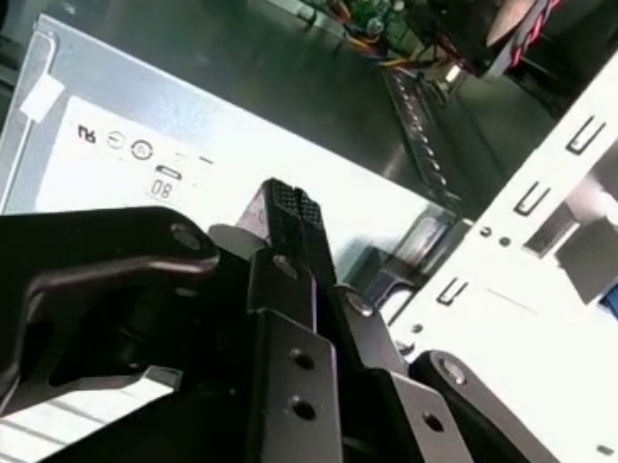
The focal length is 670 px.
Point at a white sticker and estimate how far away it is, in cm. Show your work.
Location: (46, 91)
Edges: (27, 117), (54, 80)
Span in the image = sqrt((54 - 27)^2 + (117 - 80)^2) = 46 px
Actual span ≈ 1.4 cm
Depth = focal length * actual span / span in the image = 670 * 1.4 / 46 = 20.4 cm
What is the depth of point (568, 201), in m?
0.375
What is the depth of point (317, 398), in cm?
8.7
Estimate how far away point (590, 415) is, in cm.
47.5
